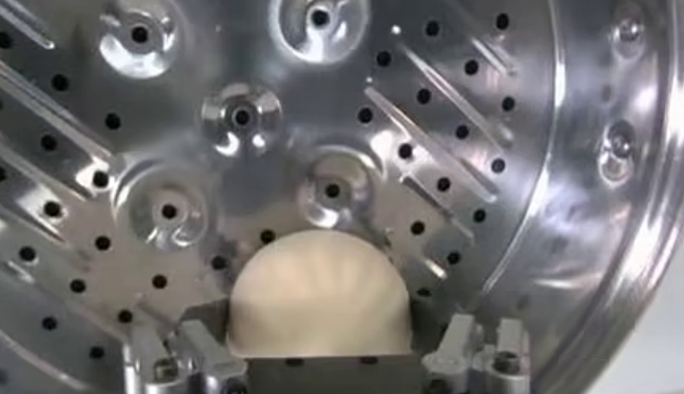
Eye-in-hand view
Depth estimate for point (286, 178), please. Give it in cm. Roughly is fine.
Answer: It's roughly 22 centimeters from the lens.
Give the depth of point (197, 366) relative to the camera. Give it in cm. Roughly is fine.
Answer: Approximately 16 centimeters.
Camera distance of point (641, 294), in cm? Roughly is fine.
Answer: I'd say 19 centimeters.
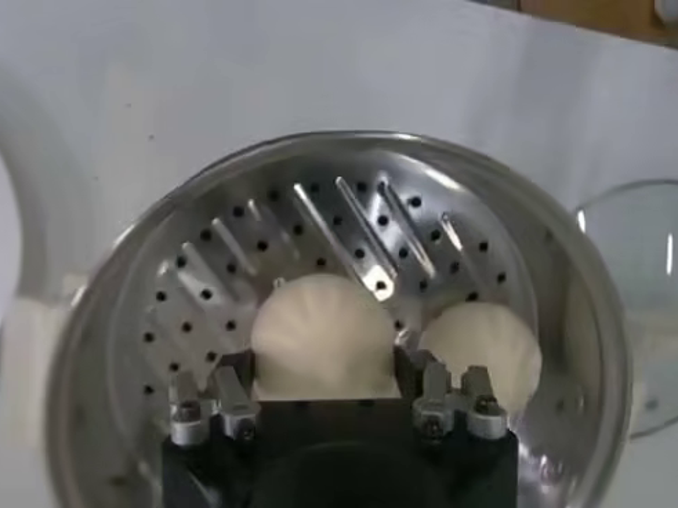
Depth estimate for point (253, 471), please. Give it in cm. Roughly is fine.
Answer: It's roughly 13 centimeters from the lens.
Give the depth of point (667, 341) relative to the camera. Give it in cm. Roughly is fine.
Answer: Approximately 45 centimeters.
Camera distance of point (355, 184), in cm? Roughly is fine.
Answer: I'd say 27 centimeters.
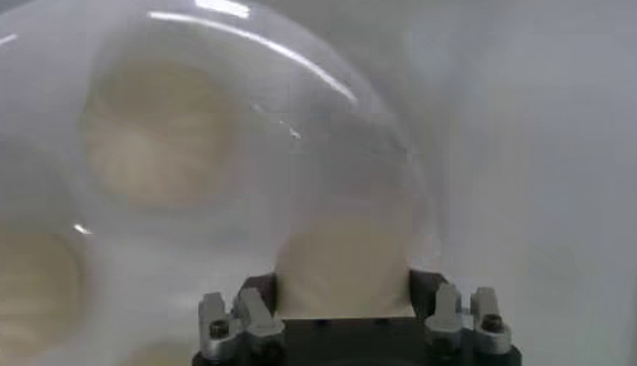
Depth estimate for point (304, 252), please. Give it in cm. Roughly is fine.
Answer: It's roughly 24 centimeters from the lens.
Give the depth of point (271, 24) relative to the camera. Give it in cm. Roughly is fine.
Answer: Approximately 24 centimeters.
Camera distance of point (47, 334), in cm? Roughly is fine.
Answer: I'd say 24 centimeters.
